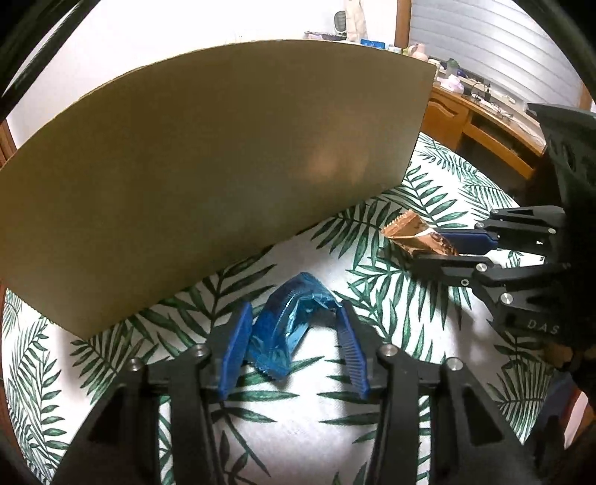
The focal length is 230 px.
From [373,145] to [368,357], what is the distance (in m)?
0.125

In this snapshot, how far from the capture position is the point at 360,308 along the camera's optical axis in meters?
0.127

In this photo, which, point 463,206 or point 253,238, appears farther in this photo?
point 463,206

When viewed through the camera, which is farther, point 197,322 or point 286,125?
point 197,322

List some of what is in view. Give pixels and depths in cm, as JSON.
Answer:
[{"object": "crumpled blue wrapper", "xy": [287, 328], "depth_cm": 10.4}]

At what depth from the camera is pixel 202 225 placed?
0.105 meters

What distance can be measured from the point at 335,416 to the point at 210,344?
71 millimetres

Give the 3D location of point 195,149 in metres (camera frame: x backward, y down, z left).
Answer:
(-0.074, -0.037, 0.038)

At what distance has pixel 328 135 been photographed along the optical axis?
10.8 cm

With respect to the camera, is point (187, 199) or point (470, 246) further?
point (470, 246)

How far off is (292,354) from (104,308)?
0.114 m

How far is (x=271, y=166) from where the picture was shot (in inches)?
4.09

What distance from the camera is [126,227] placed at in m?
0.077

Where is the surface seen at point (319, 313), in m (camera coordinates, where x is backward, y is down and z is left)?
(-0.125, 0.037, -0.013)

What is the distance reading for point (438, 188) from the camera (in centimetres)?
20.4

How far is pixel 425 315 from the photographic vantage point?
0.401 ft

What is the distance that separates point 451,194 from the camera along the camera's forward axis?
0.199 m

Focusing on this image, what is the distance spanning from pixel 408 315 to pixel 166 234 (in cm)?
14.0
